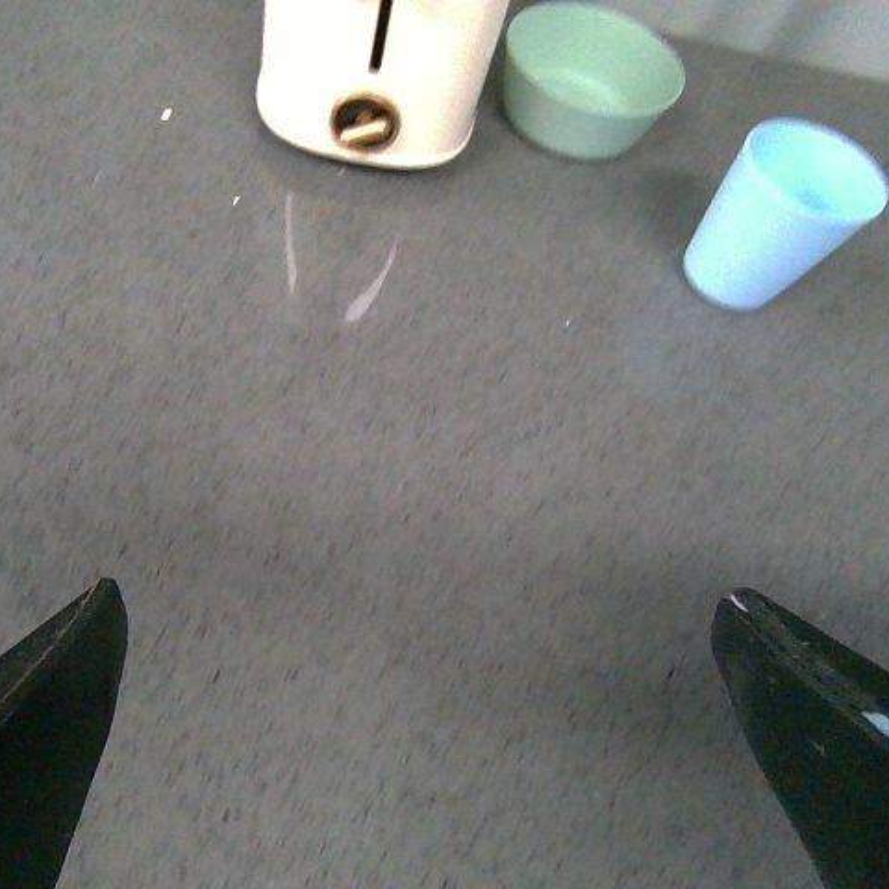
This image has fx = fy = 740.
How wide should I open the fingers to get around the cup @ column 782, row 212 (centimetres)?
approximately 7.0 centimetres
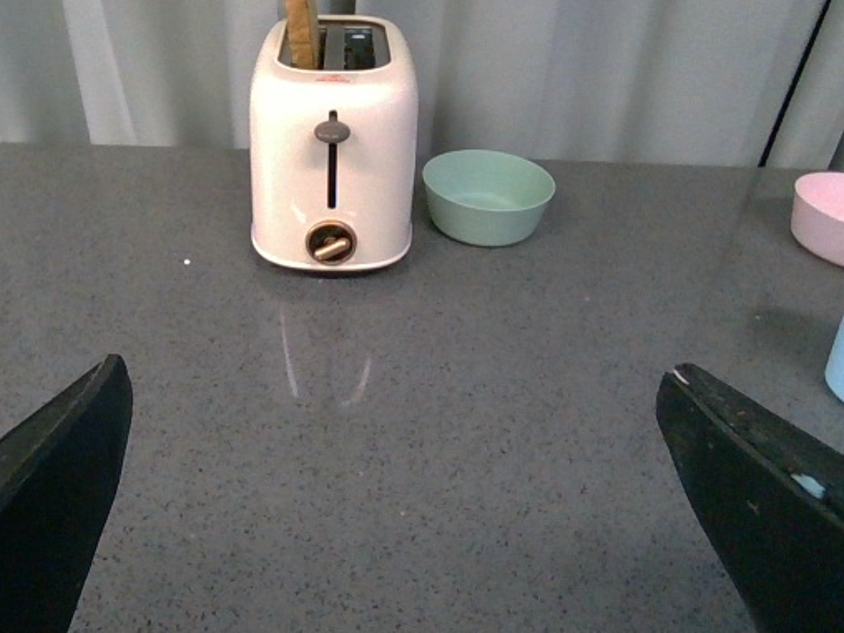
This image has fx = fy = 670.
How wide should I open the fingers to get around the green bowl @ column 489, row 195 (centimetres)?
approximately 11.6 centimetres
